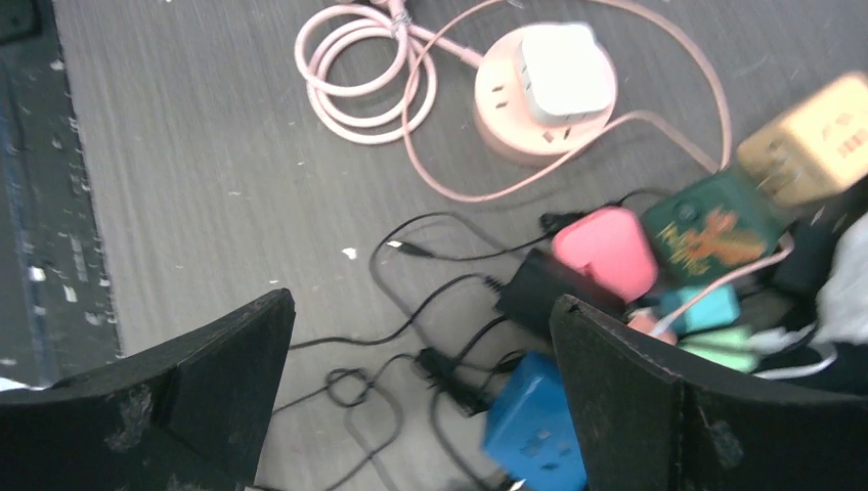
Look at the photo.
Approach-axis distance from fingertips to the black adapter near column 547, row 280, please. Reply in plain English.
Along the tool axis, the black adapter near column 547, row 280 sits beyond the tool tip by 8.1 cm.
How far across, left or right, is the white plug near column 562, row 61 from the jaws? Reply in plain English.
The side offset from the fingertips to the white plug near column 562, row 61 works out to 9.3 cm right.
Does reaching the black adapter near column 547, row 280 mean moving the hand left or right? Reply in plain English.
Aligning the TCP with the black adapter near column 547, row 280 requires a shift to the right.
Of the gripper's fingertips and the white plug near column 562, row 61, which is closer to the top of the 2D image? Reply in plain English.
The white plug near column 562, row 61 is nearer the top of the 2D image than the gripper's fingertips.
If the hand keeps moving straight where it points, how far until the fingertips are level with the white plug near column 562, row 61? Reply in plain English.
In the pointing direction, the distance still to close between the jaws and the white plug near column 562, row 61 is 20.3 cm.
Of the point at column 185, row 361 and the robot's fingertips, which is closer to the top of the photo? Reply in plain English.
The robot's fingertips are closer to the top edge than the point at column 185, row 361.
